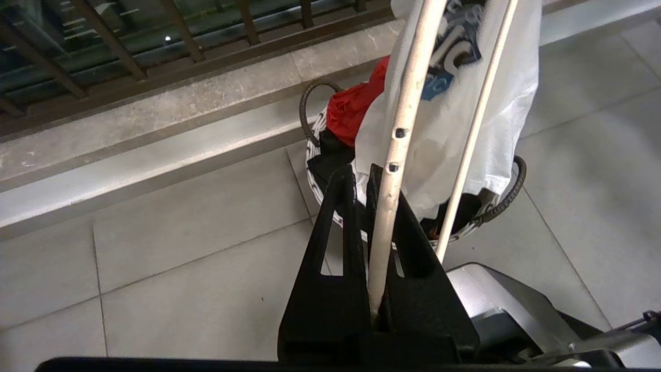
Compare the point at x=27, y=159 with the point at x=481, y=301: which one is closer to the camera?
The point at x=481, y=301.

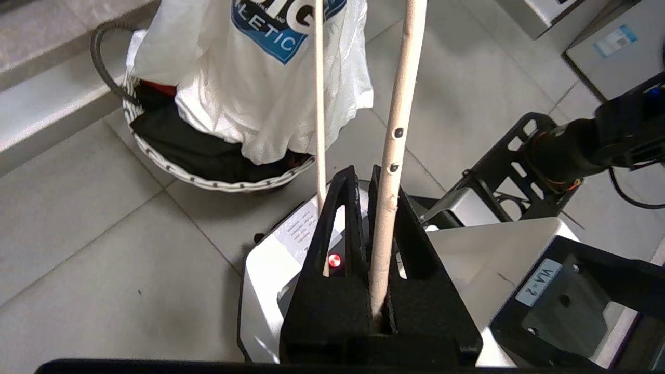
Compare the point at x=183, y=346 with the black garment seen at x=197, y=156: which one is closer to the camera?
The black garment seen at x=197, y=156.

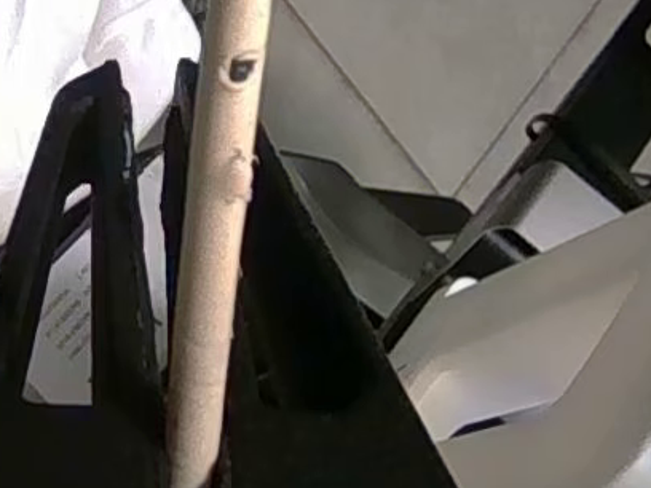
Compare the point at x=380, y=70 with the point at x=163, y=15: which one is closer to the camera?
The point at x=163, y=15.

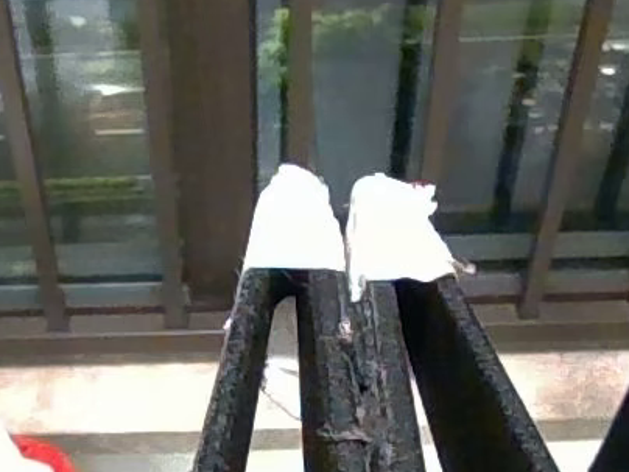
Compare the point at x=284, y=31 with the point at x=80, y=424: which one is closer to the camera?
The point at x=284, y=31.

